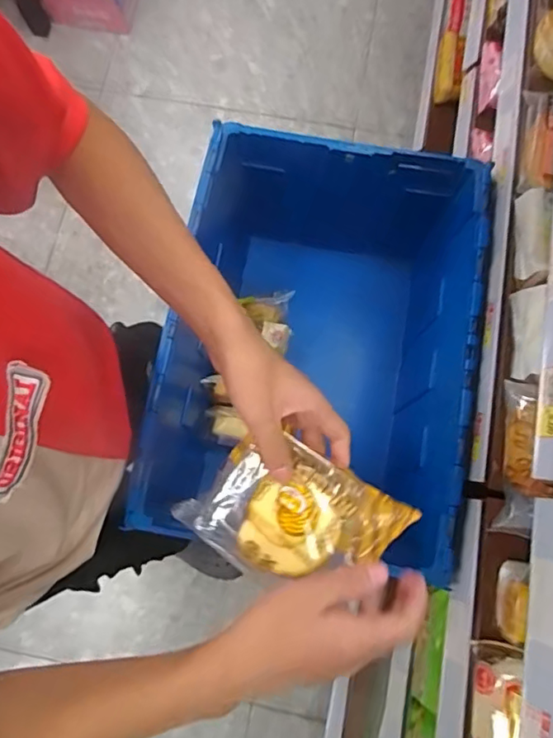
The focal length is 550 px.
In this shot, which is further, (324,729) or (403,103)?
(403,103)

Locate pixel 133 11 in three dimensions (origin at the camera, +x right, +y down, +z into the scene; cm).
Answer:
(-47.0, -117.2, 180.7)

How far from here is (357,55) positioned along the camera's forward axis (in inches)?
69.90

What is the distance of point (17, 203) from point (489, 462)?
605 mm

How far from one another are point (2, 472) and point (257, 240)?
0.83m

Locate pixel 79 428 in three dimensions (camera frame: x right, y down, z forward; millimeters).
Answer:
(-161, 49, 450)

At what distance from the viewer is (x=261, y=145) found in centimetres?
82.7

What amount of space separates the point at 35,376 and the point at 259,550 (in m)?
0.21

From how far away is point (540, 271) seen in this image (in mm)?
701

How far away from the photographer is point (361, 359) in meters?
1.08

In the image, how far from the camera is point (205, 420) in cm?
88.7

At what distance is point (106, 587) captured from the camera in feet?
4.50

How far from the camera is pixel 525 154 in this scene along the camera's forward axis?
0.80 meters

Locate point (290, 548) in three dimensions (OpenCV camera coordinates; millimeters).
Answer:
(11, 141, 432)

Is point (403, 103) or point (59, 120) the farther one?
point (403, 103)

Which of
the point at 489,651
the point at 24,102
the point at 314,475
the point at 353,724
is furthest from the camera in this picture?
the point at 353,724

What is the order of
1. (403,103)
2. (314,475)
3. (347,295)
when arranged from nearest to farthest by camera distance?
1. (314,475)
2. (347,295)
3. (403,103)

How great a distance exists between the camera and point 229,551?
1.422 feet

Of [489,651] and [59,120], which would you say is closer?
[59,120]

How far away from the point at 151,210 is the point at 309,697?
4.150 ft

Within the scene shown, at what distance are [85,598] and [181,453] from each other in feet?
2.10

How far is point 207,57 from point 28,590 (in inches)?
69.92

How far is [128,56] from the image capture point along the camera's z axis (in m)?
1.84
